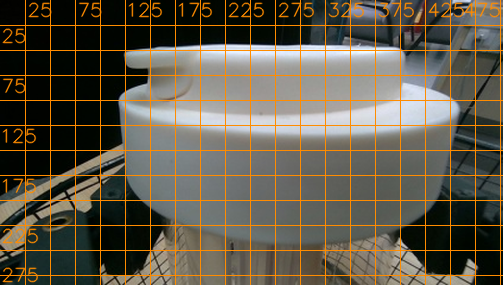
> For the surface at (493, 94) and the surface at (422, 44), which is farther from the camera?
the surface at (422, 44)
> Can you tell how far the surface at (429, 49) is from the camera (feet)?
~10.0 feet
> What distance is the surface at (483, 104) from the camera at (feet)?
~3.5 feet
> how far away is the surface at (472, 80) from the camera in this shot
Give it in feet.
~3.5 feet
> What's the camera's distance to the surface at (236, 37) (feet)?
~4.1 feet
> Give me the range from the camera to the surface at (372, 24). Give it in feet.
~8.8 feet
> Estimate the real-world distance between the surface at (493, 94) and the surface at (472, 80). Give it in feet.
~0.3 feet
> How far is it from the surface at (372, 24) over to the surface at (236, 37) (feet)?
~6.9 feet
